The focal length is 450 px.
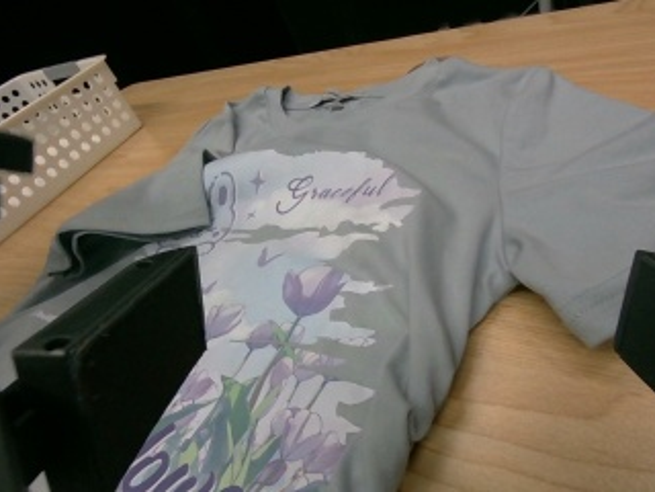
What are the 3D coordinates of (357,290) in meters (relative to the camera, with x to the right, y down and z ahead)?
(0.015, 0.022, 0.219)

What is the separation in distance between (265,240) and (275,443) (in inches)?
5.15

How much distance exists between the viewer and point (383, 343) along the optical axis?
0.193 m

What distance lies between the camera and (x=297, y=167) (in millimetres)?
305

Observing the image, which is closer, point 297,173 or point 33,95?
point 297,173

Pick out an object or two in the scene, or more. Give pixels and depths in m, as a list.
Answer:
- shirt [340, 255]: 0.239 m

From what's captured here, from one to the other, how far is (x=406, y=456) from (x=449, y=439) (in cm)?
2.3

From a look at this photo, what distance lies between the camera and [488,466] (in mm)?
146

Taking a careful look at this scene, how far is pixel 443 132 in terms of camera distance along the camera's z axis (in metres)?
0.282

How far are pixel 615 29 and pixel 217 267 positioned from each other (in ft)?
1.090

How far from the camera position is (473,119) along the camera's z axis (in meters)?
0.287

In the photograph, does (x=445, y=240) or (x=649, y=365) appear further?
(x=445, y=240)

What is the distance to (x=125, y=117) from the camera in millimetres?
528

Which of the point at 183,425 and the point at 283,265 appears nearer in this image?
the point at 183,425

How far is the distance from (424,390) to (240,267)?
0.149 metres

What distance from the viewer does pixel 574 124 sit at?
0.247 m

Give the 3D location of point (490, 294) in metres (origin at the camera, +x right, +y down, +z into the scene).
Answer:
(0.070, 0.021, 0.185)

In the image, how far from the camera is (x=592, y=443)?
0.137 metres
